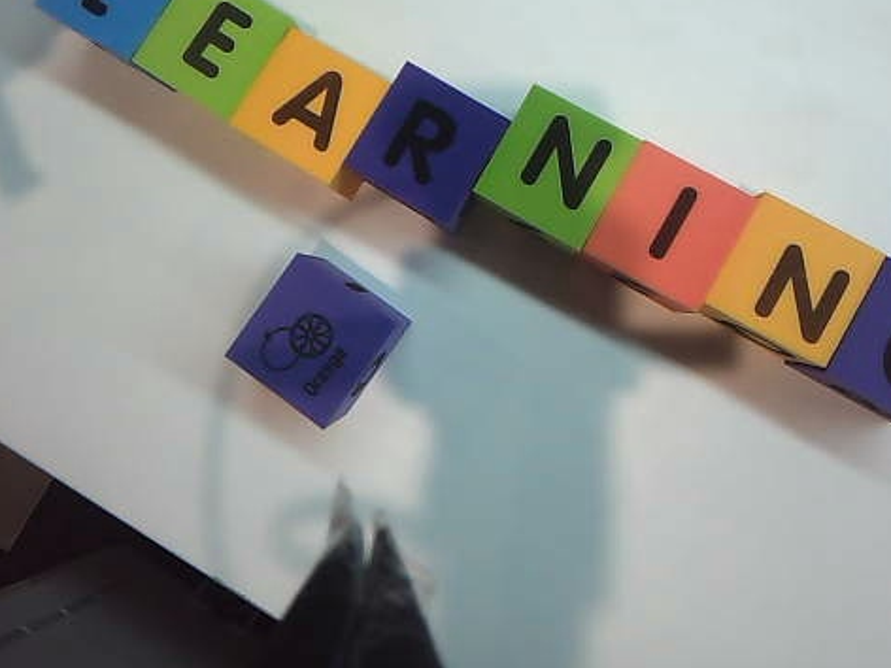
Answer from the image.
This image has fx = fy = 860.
camera range to the lone purple cube @ (318, 340): 34.9 centimeters
the lone purple cube @ (318, 340) side-to-side offset: Left: 4.7 centimeters
